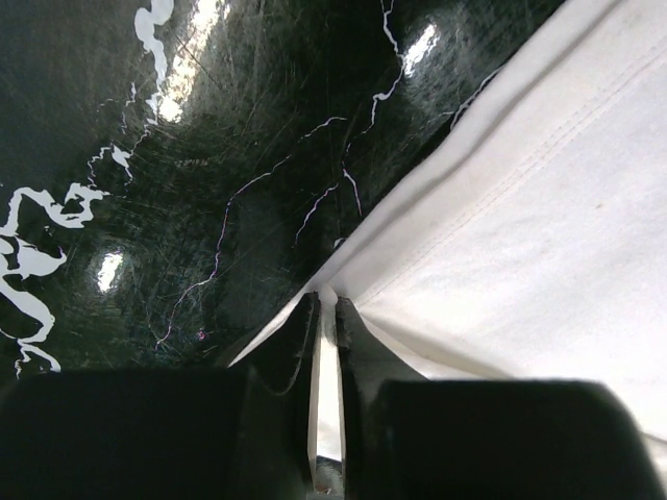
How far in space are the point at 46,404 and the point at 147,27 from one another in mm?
91

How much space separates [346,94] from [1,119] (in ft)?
0.303

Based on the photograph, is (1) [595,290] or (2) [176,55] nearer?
(2) [176,55]

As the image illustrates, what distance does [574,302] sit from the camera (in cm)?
15.3

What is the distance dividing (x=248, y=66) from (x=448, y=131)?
0.178ft

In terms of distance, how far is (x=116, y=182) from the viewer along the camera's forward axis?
4.73 inches

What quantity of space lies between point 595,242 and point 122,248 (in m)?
0.159

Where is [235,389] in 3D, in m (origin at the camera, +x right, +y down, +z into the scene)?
(-0.011, 0.014, 0.043)

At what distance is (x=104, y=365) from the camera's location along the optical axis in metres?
0.185

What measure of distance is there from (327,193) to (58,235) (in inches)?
3.60

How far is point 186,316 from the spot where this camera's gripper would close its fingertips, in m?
0.059

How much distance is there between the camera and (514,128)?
108 mm

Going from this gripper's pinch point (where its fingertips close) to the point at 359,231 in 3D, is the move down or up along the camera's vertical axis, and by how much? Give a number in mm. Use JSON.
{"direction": "up", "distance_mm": 26}

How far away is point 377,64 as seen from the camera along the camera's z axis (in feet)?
0.321

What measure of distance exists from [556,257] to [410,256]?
5.0 centimetres

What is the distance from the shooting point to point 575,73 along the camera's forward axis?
0.099 m

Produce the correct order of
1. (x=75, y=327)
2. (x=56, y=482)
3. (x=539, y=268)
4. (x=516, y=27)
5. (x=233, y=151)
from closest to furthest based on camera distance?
(x=56, y=482), (x=516, y=27), (x=233, y=151), (x=539, y=268), (x=75, y=327)

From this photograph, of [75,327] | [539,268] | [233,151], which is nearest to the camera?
[233,151]

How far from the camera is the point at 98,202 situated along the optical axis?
0.125 meters

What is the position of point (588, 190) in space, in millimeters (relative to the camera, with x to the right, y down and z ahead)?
(76, -19, 120)

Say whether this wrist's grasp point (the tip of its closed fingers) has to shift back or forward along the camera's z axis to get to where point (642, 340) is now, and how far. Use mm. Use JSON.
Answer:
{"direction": "forward", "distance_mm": 19}

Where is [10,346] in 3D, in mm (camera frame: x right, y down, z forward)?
(-142, 41, 176)

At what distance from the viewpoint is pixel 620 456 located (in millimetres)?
30

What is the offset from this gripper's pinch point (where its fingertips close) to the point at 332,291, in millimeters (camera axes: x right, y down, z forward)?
(1, -6, 1)

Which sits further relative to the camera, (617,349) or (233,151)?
(617,349)

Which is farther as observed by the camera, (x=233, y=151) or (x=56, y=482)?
(x=233, y=151)

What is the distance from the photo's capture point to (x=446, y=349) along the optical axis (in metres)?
0.174
